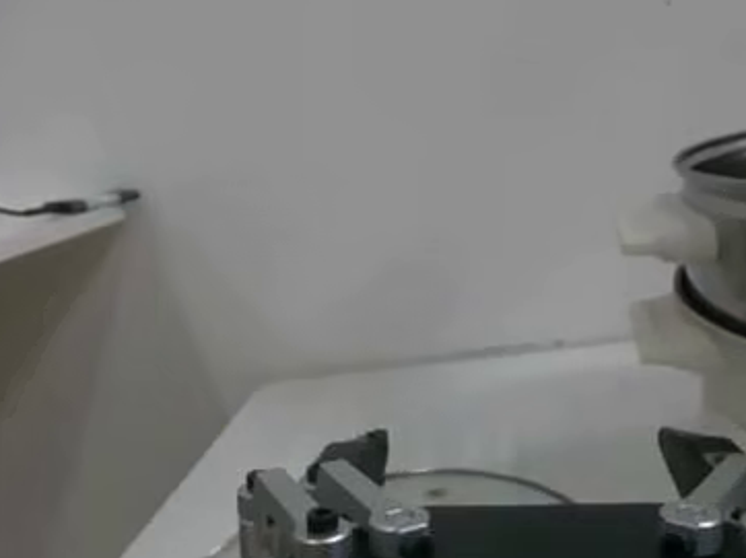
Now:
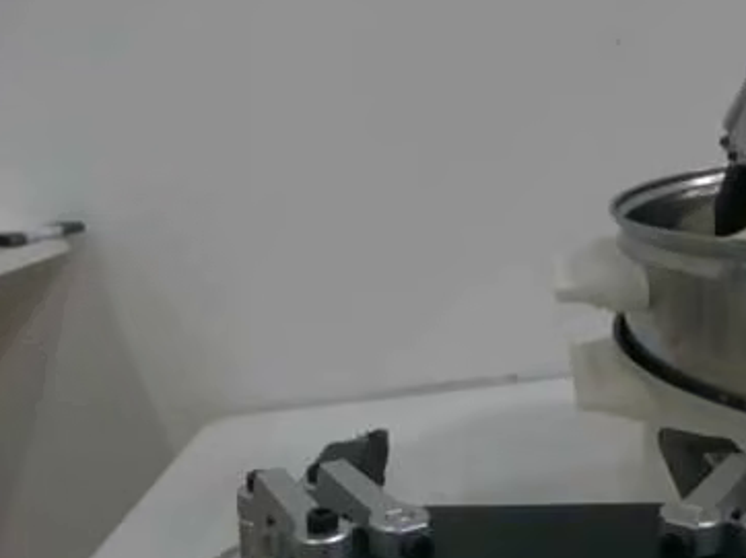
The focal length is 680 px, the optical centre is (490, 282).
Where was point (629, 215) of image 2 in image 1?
[695, 167]
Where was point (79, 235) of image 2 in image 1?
[135, 203]
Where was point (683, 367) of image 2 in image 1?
out of view
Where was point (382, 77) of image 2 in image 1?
[429, 42]
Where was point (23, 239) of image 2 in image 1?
[83, 207]
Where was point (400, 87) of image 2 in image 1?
[448, 52]
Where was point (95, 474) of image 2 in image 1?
[153, 435]
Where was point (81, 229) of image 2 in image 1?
[137, 197]
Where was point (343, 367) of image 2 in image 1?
[390, 332]
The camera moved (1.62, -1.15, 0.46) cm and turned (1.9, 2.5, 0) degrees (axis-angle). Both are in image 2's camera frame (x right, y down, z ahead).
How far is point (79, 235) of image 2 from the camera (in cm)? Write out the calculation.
Same point in image 1: (135, 203)
Lens distortion: small
With the camera's turn undone = (135, 203) rotated by (-1.9, -2.5, 0) degrees = (98, 224)
Shift in x = 98 - 79 = 19 px
Pixels from centre = 98 - 490 = -392 px
Depth = (focal length * move right - pixels from centre * move ahead) / shift = (680 * 1.62 - (-392) * 0.46) / 19 = (1101.6 - (-180.32)) / 19 = 1281.92 / 19 = 67.5 cm
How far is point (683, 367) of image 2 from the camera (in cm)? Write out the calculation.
Same point in image 1: out of view, so can't triangulate
Depth by eye ~ 30.8 cm
